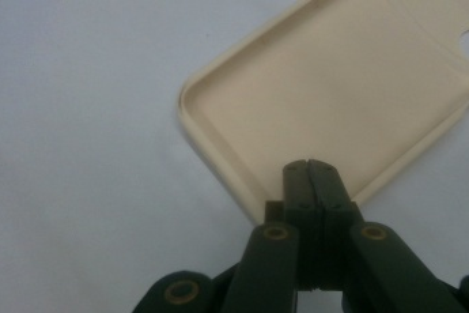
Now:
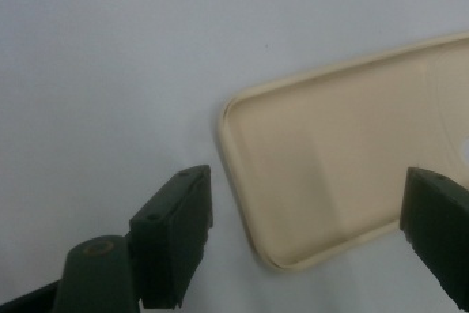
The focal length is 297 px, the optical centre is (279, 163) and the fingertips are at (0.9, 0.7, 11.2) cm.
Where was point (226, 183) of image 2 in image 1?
[211, 175]
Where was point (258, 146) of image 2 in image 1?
[231, 126]
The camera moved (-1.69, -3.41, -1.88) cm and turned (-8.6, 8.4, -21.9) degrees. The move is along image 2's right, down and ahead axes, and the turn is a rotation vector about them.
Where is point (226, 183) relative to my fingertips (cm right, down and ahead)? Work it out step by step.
Match in image 1: (211, 175)
Lens distortion: small
With the camera's turn undone = (211, 175) rotated by (8.6, -8.4, 21.9) degrees = (172, 94)
Parallax in y = 94 − 183 = -89 px
Pixels from centre = 94 − 163 = -69 px
Depth = (focal length × move down − pixels from centre × move ahead) / parallax = (297 × (-3.41) − (-69) × (-1.88)) / (-89) = (-1012.77 − 129.72) / (-89) = -1142.49 / (-89) = 12.8 cm
Right of the camera = (x − centre x) × depth / focal length = (226 − 279) × 12.8 / 297 = -2.3 cm
Down from the camera = (y − centre y) × depth / focal length = (183 − 163) × 12.8 / 297 = 0.9 cm
Offset = (right, down, depth) − fingertips = (-2.3, 0.9, 12.8) − (0.9, 0.7, 11.2) = (-3.2, 0.2, 1.6) cm
If I closed now, would that point be between the fingertips? maybe
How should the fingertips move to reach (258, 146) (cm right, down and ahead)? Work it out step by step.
Match in image 1: (231, 126)
Lens distortion: small
With the camera's turn undone = (231, 126) rotated by (8.6, -8.4, 21.9) degrees = (211, 53)
Parallax in y = 53 − 146 = -93 px
Pixels from centre = 53 − 163 = -110 px
Depth = (focal length × move down − pixels from centre × move ahead) / parallax = (297 × (-3.41) − (-110) × (-1.88)) / (-93) = (-1012.77 − 206.8) / (-93) = -1219.57 / (-93) = 13.1 cm
Right of the camera = (x − centre x) × depth / focal length = (258 − 279) × 13.1 / 297 = -0.9 cm
Down from the camera = (y − centre y) × depth / focal length = (146 − 163) × 13.1 / 297 = -0.7 cm
Offset = (right, down, depth) − fingertips = (-0.9, -0.7, 13.1) − (0.9, 0.7, 11.2) = (-1.8, -1.4, 1.9) cm
If I closed now, would that point be between the fingertips? no
